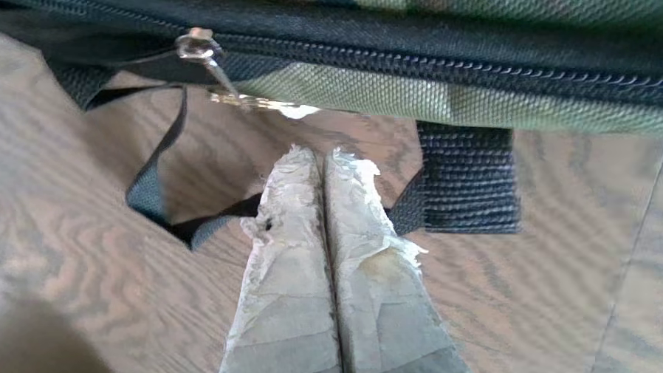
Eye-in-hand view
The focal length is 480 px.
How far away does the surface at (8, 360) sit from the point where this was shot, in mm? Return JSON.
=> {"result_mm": 490}
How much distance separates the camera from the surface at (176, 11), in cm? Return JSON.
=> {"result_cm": 10.8}
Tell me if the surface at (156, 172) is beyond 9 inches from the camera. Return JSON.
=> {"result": true}
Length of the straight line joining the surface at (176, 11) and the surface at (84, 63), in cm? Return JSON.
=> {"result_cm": 6.9}
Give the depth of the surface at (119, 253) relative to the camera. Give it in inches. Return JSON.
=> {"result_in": 14.7}
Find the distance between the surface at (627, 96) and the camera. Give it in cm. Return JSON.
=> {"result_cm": 8.8}
